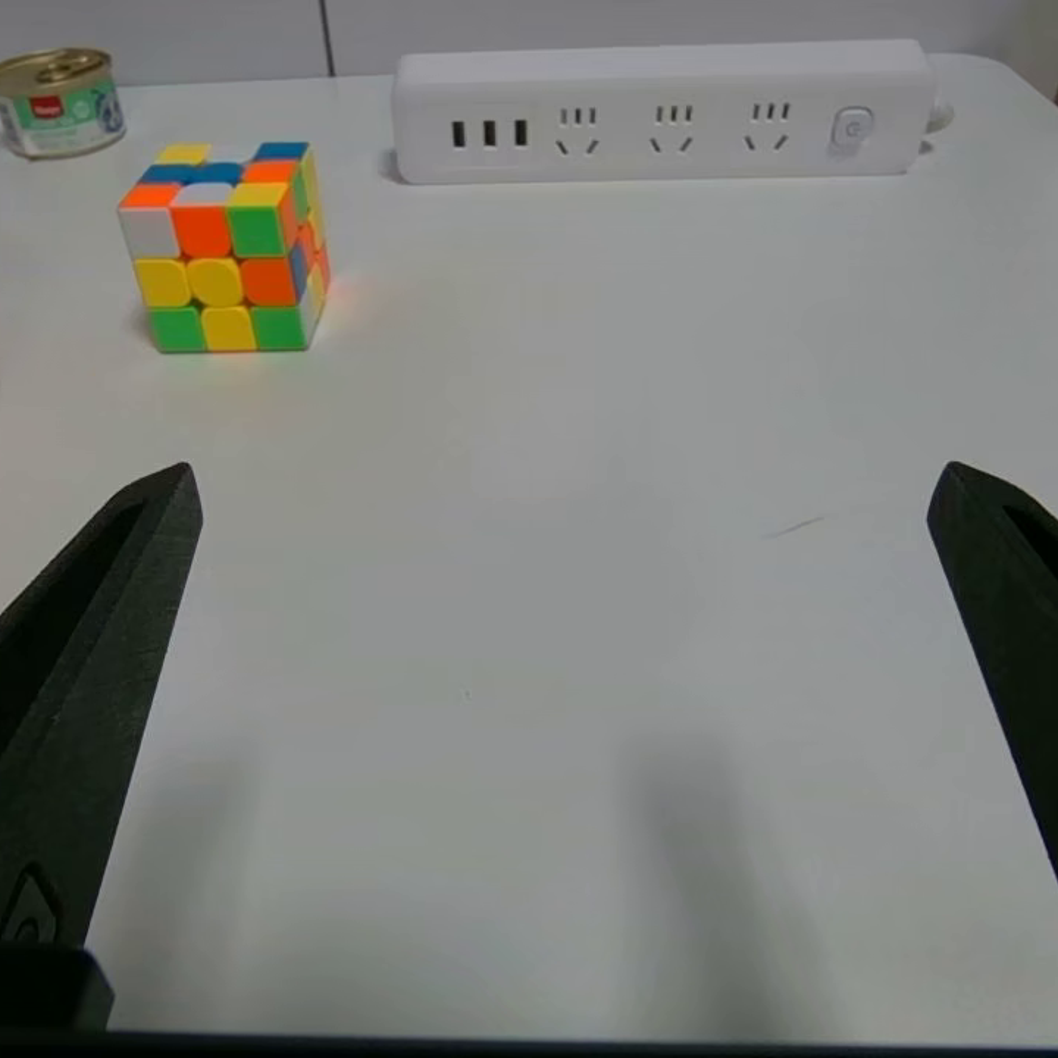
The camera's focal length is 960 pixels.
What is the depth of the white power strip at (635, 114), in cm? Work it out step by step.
True size ≈ 24.3 cm
Endpoints: (392, 121), (939, 106)
Size in pixels = √((939 − 392)² + (121 − 106)²) = 547 px
Distance = focal length × true size / size in pixels = 960 × 24.3 / 547 = 42.6 cm
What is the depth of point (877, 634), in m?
0.240
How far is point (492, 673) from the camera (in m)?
0.237
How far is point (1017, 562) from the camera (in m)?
0.097
